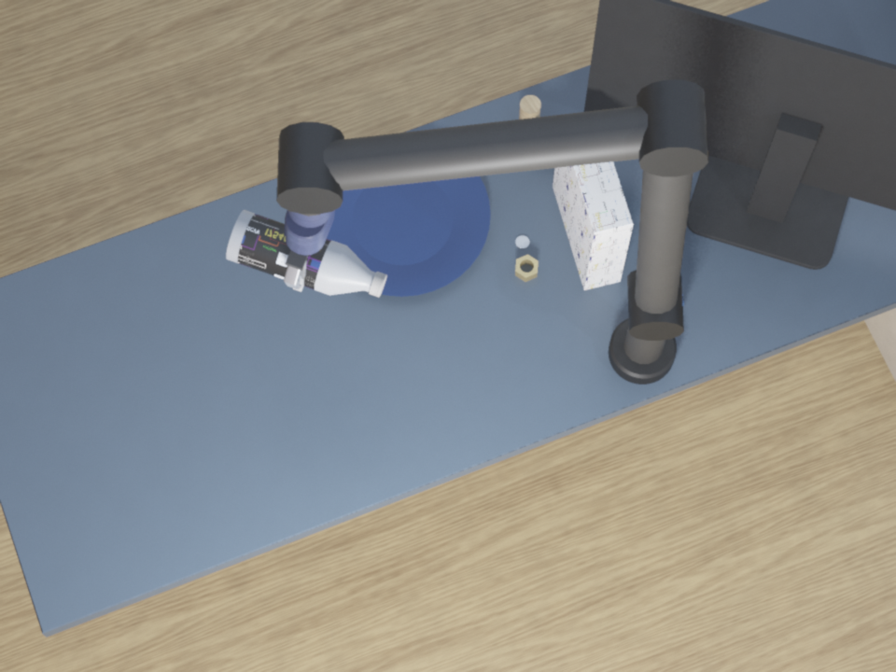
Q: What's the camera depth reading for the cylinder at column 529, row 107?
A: 265 cm
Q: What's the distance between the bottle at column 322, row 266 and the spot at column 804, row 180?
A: 75 cm
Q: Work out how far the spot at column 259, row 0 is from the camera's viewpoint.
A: 373 cm
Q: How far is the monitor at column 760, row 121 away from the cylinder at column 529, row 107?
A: 38 cm
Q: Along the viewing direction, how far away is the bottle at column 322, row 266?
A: 221 cm
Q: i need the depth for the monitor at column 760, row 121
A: 243 cm
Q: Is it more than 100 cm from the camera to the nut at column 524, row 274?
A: yes
